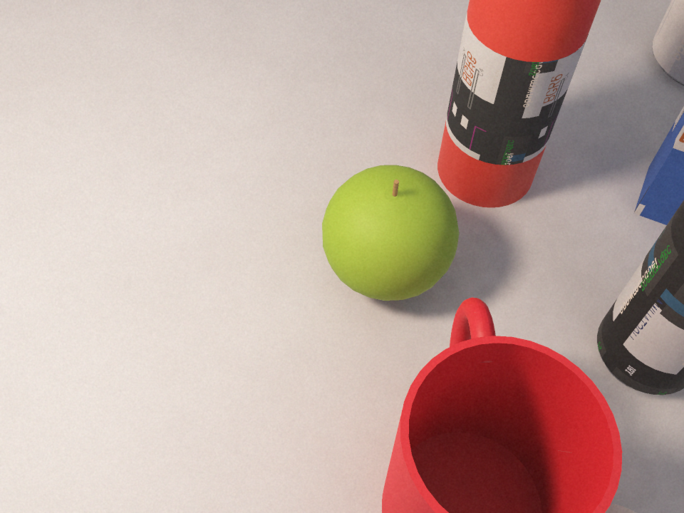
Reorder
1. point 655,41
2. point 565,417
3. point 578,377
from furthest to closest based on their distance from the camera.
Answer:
1. point 655,41
2. point 565,417
3. point 578,377

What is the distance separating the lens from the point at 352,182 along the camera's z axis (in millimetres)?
374

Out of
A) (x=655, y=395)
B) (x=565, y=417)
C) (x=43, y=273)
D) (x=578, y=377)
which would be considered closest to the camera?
(x=578, y=377)

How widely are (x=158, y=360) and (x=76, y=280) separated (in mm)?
71

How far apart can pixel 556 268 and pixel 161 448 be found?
237 mm

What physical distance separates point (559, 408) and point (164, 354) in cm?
20.3

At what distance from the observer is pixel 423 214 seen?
35.8 centimetres

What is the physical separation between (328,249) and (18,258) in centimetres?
18.1

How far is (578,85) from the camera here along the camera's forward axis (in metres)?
0.498

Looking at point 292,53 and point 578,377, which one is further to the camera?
point 292,53

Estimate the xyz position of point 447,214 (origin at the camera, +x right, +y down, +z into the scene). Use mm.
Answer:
(53, -21, 368)

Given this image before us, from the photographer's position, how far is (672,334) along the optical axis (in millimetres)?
325

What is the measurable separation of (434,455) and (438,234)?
0.108m

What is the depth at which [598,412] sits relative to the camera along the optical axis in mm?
265

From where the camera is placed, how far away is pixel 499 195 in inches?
16.95

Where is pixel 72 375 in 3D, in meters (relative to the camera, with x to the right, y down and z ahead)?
(-0.140, 0.062, 0.377)

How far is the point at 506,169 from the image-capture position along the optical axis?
1.347ft

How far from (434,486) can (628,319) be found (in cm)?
12.2

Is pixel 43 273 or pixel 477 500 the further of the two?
pixel 43 273

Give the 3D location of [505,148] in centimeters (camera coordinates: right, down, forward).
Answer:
(8.9, -5.9, 39.5)

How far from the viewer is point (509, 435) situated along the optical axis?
34.4cm

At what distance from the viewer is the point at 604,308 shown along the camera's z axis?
1.325 ft

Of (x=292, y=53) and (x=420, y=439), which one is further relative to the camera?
(x=292, y=53)
